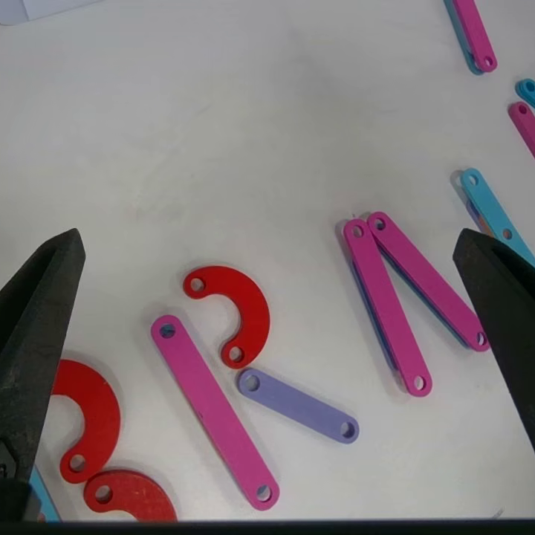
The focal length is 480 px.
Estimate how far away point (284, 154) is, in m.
0.35
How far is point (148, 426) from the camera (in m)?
0.28
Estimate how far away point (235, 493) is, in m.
0.29
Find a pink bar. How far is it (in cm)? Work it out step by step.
Position in the image: (227, 433)
Endpoints: (158, 318), (271, 507)
Size in pixels = √((271 - 158)² + (507 - 318)²) = 220 px
Physical size ≈ 13.0 cm
Depth = focal length · physical size / size in pixels = 480 · 13.0 / 220 = 28.4 cm
